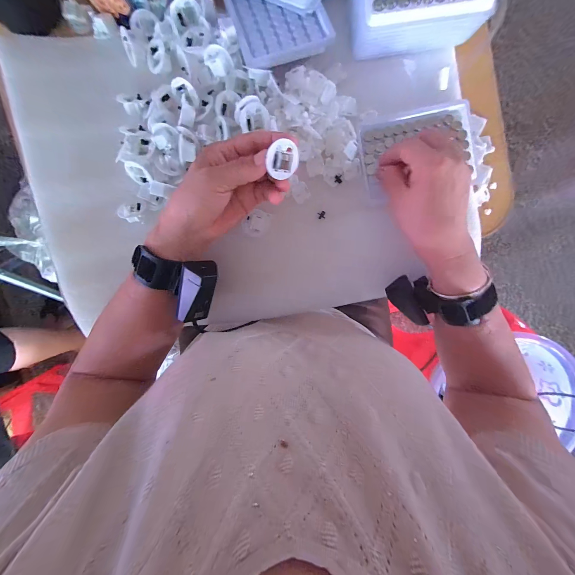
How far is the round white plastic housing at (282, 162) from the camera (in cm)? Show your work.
Opposite edges: (282, 138), (282, 180)
Physical size ~ 3.9 cm
Apparent size = 180 - 138 = 42 px
Focal length ~ 240 px
Depth = focal length * physical size / apparent size = 240 * 3.9 / 42 = 22.3 cm
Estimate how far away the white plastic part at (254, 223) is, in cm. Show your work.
Opposite edges: (264, 210), (248, 235)
Physical size ~ 3.6 cm
Apparent size = sqrt((264 - 248)**2 + (235 - 210)**2) = 30 px
Depth = focal length * physical size / apparent size = 240 * 3.6 / 30 = 28.8 cm
